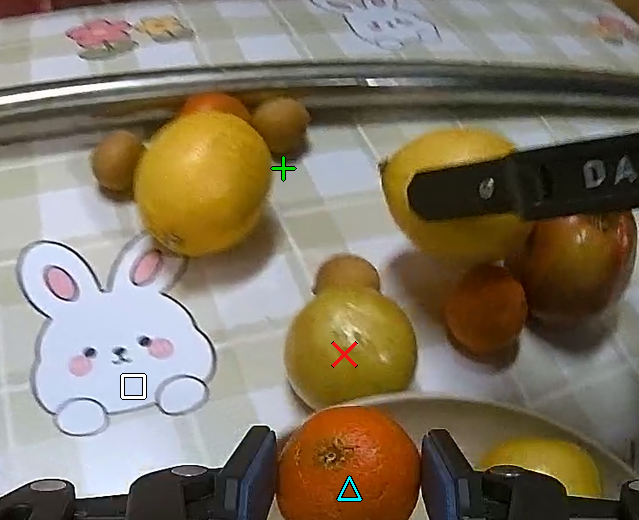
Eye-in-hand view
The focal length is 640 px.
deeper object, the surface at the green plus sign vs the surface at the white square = the surface at the green plus sign
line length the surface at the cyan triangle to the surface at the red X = 0.088 meters
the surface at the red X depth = 0.211 meters
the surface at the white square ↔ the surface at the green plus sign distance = 0.140 meters
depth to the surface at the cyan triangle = 0.125 meters
